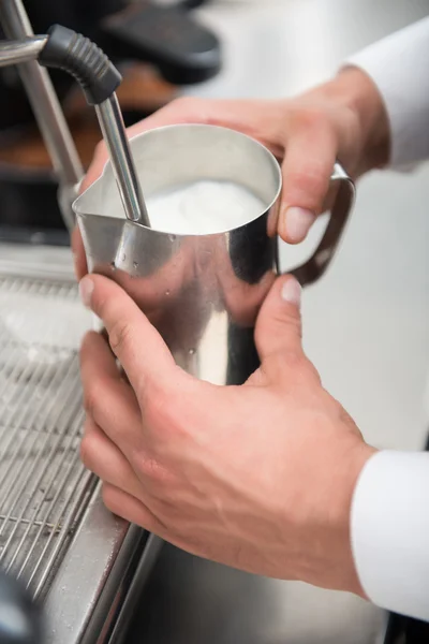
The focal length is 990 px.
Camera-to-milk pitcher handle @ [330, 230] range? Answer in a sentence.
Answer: The distance from the camera to the milk pitcher handle @ [330, 230] is 18.6 inches.
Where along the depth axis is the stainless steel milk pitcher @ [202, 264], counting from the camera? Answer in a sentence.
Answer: Seen from the camera, the stainless steel milk pitcher @ [202, 264] lies at a depth of 15.8 inches.
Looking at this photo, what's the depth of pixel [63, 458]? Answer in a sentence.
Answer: The distance between the lens and pixel [63, 458] is 18.0 inches.
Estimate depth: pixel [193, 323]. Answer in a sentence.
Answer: As far as I can tell, pixel [193, 323] is 16.6 inches from the camera.
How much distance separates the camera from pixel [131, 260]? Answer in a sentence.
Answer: The camera is separated from pixel [131, 260] by 16.1 inches.
